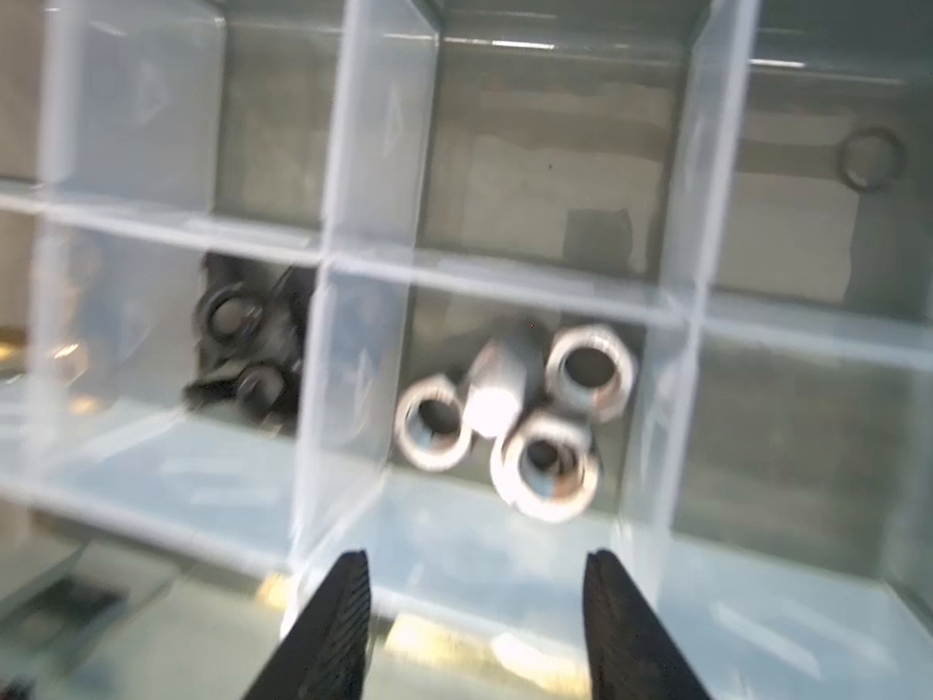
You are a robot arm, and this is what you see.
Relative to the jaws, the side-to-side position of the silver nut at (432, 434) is 0.01 m left.
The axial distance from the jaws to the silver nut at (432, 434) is 0.06 m.
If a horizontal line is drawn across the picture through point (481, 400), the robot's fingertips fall below it.
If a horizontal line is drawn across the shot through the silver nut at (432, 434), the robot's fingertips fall below it.
